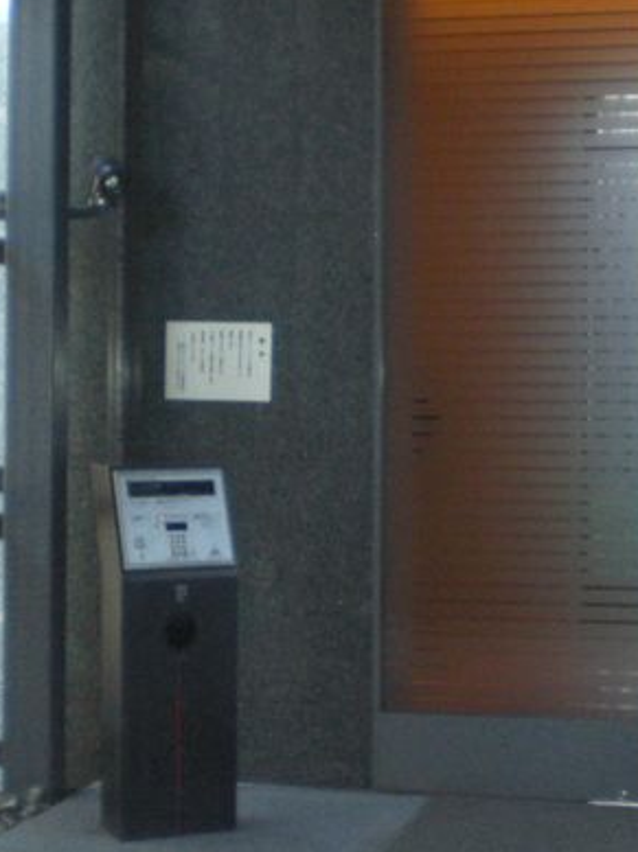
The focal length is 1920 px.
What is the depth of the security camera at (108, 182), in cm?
683.0
